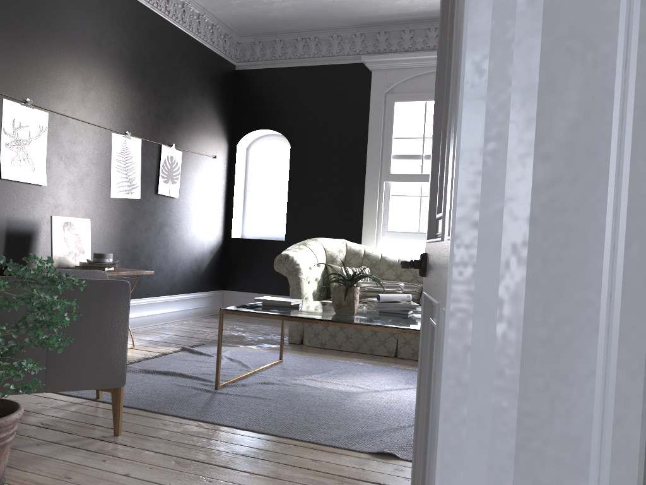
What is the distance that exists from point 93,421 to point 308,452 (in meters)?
1.22

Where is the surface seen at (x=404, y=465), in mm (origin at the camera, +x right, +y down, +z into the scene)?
(394, 1022, 2698)

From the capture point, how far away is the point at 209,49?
729 cm

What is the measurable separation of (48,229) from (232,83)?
12.5ft

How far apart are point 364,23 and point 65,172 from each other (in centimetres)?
414

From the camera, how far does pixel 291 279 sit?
583 centimetres

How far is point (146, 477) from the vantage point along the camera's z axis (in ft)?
7.86

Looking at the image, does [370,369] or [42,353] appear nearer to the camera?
[42,353]

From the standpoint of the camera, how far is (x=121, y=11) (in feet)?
18.8

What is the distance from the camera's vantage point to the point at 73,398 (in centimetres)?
347

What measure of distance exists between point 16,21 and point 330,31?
3.95 m

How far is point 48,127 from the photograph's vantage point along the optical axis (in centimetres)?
496

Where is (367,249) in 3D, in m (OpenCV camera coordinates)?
(0.53, -0.05, 6.65)

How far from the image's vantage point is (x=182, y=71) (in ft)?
22.2

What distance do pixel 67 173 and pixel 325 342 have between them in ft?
9.64

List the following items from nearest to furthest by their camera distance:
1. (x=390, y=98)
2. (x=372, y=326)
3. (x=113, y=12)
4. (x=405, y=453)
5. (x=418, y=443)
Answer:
(x=418, y=443)
(x=405, y=453)
(x=372, y=326)
(x=113, y=12)
(x=390, y=98)

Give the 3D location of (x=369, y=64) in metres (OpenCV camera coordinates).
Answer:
(0.59, -2.39, 7.07)

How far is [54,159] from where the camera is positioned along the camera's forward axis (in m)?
5.04

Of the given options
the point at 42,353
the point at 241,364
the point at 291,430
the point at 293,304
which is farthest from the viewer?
the point at 241,364

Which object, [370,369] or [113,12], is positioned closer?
[370,369]

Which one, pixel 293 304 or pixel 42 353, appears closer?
pixel 42 353

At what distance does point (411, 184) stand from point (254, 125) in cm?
240

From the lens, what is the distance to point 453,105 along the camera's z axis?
1.36m
